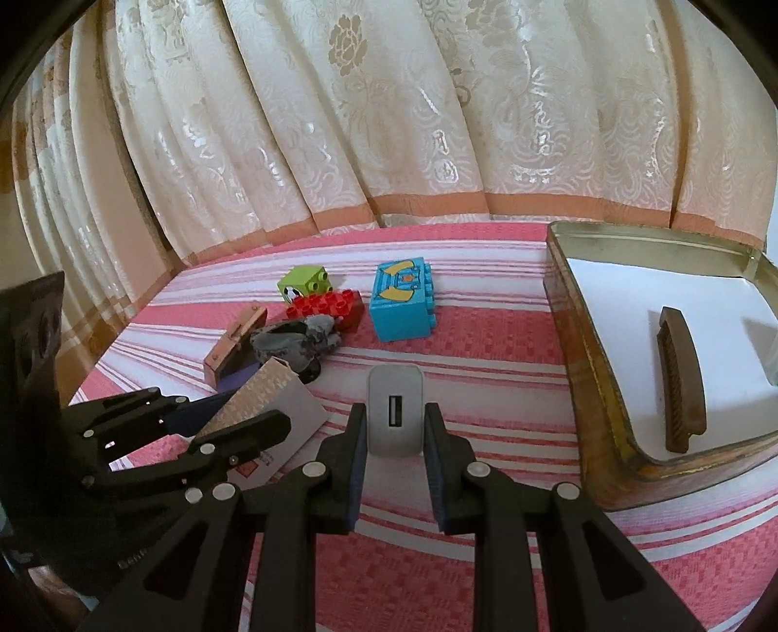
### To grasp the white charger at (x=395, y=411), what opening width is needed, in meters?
Approximately 0.02 m.

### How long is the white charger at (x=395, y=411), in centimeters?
I'd guess 4 cm.

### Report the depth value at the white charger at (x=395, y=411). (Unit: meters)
Close to 0.11 m.

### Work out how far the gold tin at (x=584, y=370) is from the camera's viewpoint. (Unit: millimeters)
The depth is 125 mm.

